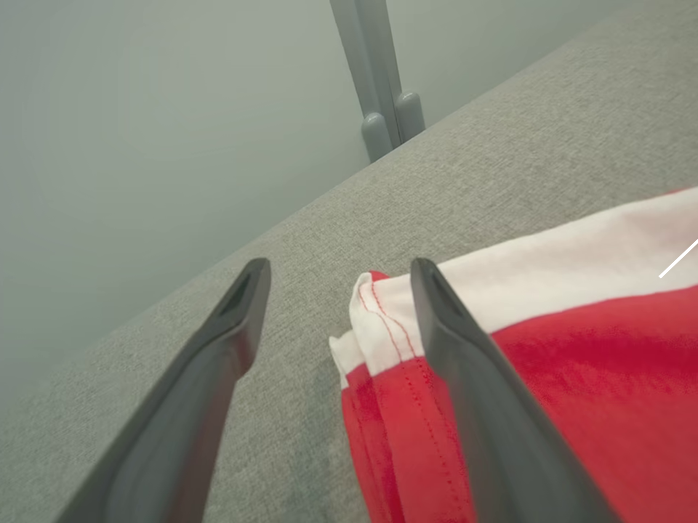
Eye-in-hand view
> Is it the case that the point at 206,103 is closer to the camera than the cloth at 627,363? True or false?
False
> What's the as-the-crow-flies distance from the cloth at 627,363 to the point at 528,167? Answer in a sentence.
It's about 12.1 cm.
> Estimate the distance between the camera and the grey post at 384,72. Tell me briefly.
49.5 cm or so.
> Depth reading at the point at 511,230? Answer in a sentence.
The depth is 16.4 cm.
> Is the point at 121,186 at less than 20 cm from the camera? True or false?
False
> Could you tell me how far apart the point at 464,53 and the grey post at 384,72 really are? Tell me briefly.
Roughly 14.5 cm.
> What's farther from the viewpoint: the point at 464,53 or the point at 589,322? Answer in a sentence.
That's the point at 464,53.
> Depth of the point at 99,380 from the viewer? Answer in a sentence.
That's 17.7 cm.
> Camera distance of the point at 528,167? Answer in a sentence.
It's about 19.0 cm away.
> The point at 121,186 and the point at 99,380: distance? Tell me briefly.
approx 31.0 cm
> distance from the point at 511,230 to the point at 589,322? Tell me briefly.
Around 6.8 cm.
